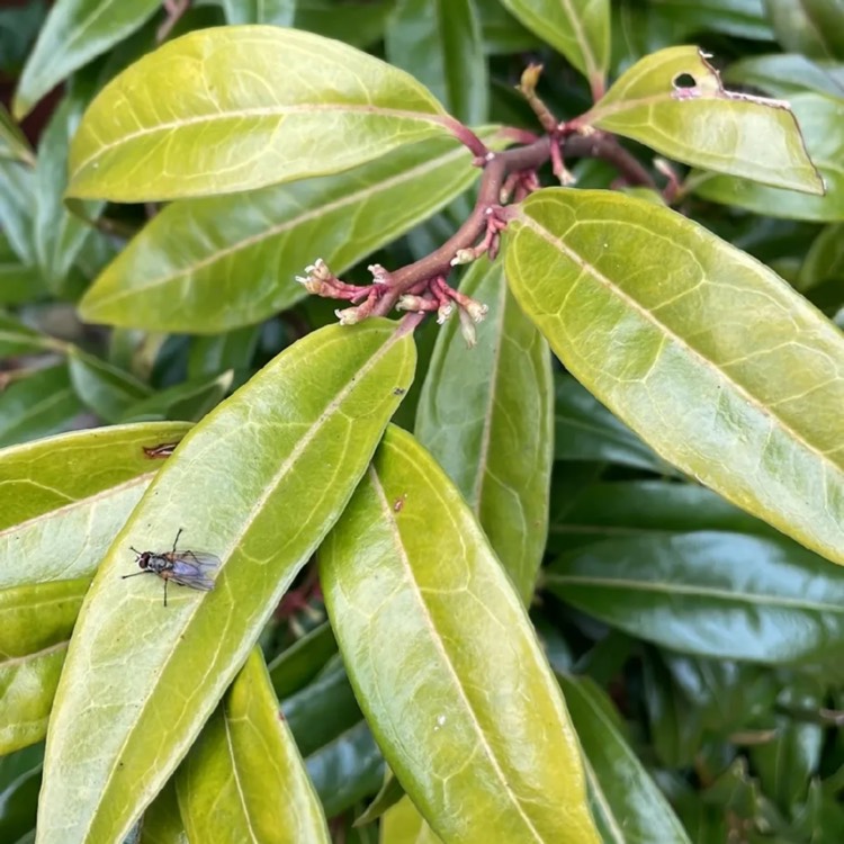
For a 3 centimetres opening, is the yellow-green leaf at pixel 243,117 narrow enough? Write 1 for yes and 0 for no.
1
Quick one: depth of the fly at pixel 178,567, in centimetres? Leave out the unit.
11.0
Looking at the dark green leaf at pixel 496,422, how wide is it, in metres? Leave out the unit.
0.015
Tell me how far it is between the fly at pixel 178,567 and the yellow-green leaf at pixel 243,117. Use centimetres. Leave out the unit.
4.9
